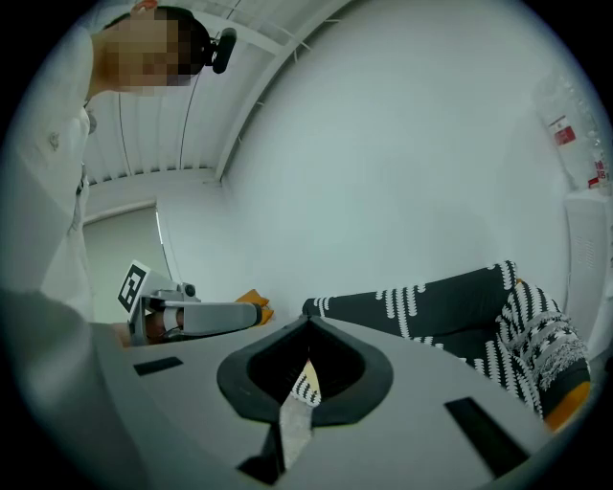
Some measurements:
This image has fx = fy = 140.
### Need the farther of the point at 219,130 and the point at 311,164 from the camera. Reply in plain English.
I'd go with the point at 219,130.

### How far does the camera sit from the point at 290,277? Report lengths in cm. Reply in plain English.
About 148 cm.

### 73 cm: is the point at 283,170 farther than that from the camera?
yes

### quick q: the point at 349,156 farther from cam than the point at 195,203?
no

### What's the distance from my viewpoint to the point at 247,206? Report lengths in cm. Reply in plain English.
172 cm or so.

